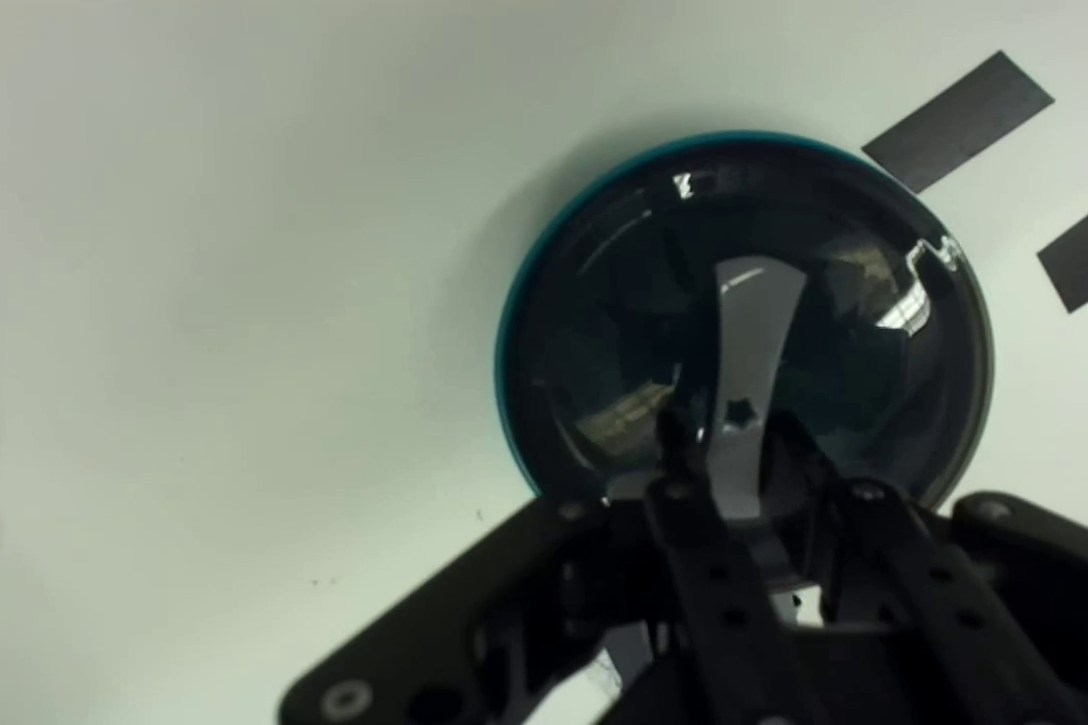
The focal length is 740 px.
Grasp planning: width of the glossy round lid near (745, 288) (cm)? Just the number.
8.1
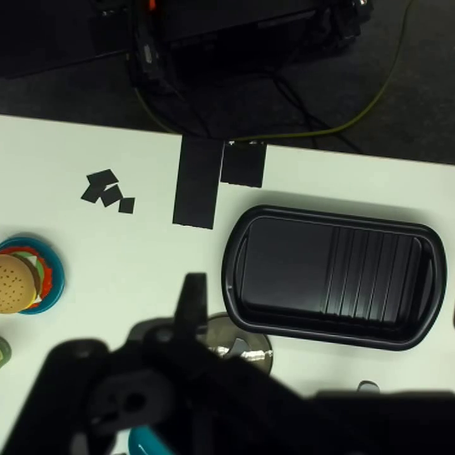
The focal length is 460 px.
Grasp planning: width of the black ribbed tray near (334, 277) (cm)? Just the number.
15.0
